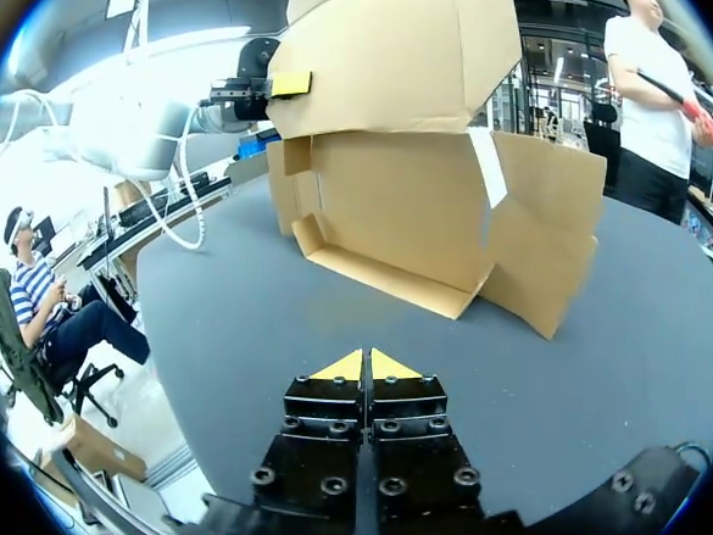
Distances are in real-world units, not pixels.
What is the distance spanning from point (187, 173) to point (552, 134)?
5714 millimetres

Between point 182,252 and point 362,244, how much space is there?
13.76 inches

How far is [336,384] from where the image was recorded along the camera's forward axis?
84mm

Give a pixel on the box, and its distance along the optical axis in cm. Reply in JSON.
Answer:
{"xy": [402, 213], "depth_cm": 22.1}

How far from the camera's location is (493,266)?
177mm

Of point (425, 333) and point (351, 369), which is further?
point (425, 333)

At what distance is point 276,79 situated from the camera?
0.567 feet

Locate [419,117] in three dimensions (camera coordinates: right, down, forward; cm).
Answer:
(3.5, -8.5, 12.5)

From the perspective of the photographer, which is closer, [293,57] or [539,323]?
[539,323]

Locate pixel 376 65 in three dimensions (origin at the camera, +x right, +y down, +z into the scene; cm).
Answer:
(1.1, -13.1, 12.9)

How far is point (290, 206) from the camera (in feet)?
1.060

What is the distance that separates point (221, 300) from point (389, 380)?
23.4 centimetres

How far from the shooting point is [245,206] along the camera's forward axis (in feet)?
1.784

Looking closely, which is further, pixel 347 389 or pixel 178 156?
pixel 178 156

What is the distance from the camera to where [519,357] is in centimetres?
14.2

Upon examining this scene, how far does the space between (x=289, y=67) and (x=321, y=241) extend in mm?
205

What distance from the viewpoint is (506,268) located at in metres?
0.169

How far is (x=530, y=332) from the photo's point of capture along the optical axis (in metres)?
0.156
